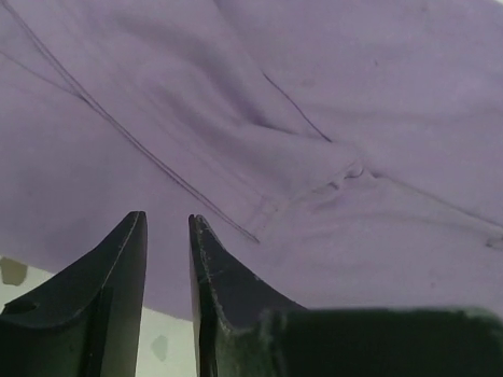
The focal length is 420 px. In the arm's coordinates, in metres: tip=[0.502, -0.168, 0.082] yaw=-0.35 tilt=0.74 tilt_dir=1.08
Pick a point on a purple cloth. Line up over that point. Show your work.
Purple cloth: at (91, 57)
Where the gripper would land: (155, 183)
Gap right in the image ≈ -0.031 m
Gap up in the image ≈ 0.063 m
Image right, in the arm's axes = (cos(yaw), sin(yaw)) = (cos(-0.35), sin(-0.35)) = (0.939, -0.343)
Image up, in the arm's axes = (-sin(yaw), cos(yaw)) = (0.343, 0.939)
Move = gap right × image right + gap up × image up = -0.031 × (0.939, -0.343) + 0.063 × (0.343, 0.939) = (-0.007, 0.070) m
Goal = tip + move = (0.502, -0.168) + (-0.007, 0.070) = (0.495, -0.098) m
Distance to move = √((-0.007)² + 0.070²) = 0.070 m
Lined up to begin with (within 0.02 m)? 0.070 ≥ 0.02, so no
